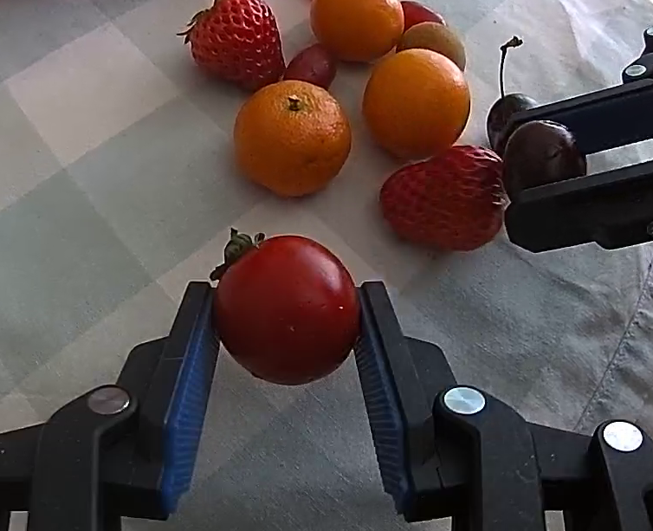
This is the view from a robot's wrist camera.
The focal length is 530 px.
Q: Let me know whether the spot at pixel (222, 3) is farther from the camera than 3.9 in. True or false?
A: true
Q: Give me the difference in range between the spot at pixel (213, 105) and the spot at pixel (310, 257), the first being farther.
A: 3.0 in
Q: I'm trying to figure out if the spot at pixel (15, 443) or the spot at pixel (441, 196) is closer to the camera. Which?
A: the spot at pixel (15, 443)
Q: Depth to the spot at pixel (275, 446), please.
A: 5.7 in
